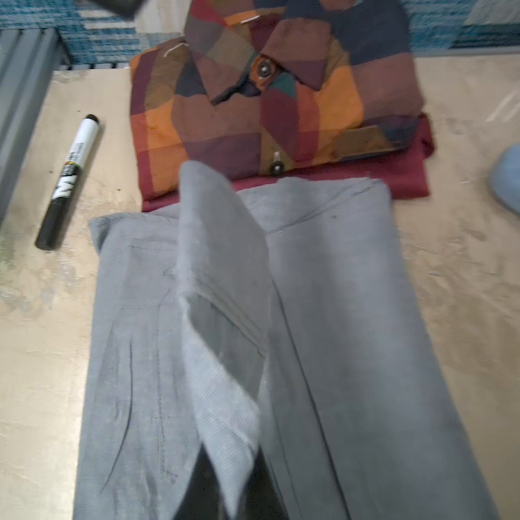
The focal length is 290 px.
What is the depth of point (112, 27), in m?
0.402
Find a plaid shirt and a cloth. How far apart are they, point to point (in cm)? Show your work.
Plaid shirt: at (284, 87), depth ≈ 24.0 cm
Cloth: at (399, 167), depth ≈ 25.9 cm
Gap in the image plane ≈ 12.0 cm
Depth gap = 25.9 - 24.0 = 1.9 cm
Straight-line distance = sqrt(gap in the image plane^2 + depth gap^2) = sqrt(12.0^2 + 1.9^2) = 12.1 cm
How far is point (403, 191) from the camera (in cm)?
25.9
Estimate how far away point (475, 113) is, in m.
0.322
